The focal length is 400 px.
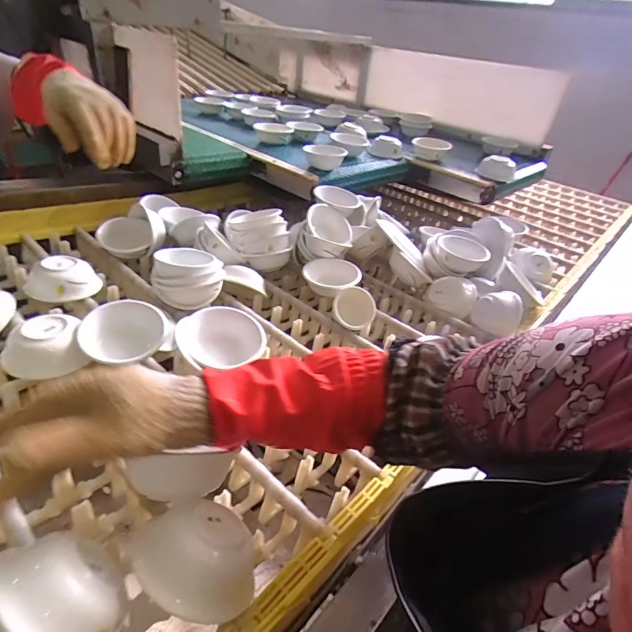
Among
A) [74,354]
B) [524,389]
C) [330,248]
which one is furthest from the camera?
[330,248]

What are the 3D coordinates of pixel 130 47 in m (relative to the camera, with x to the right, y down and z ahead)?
(-0.425, -0.612, 0.915)

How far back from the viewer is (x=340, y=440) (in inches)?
15.20

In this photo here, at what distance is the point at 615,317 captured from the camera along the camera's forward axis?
239 millimetres

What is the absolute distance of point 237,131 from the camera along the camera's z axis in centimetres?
123.6

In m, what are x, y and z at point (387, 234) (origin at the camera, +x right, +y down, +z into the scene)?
(0.156, -0.179, 0.878)

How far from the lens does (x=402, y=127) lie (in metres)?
1.320

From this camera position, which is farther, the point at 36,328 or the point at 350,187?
the point at 350,187

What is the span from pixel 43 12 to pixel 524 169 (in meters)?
1.367

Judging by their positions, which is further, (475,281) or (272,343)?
(475,281)

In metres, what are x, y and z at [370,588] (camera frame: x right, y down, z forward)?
(0.049, 0.245, 0.361)

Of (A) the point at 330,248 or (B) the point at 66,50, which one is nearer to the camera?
(A) the point at 330,248

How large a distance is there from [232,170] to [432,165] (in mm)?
568

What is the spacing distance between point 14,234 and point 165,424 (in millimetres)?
747

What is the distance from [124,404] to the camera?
30.9 cm

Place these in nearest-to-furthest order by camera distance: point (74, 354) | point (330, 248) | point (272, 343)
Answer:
point (74, 354), point (272, 343), point (330, 248)

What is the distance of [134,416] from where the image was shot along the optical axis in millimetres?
308

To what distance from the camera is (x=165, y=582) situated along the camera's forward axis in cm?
29.8

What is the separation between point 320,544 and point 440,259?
64.5 cm

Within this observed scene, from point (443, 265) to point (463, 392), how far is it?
0.619 m

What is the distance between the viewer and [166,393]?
1.088 feet

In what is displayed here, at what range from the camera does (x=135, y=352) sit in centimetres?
57.6

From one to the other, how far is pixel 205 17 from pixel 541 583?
1.398 m
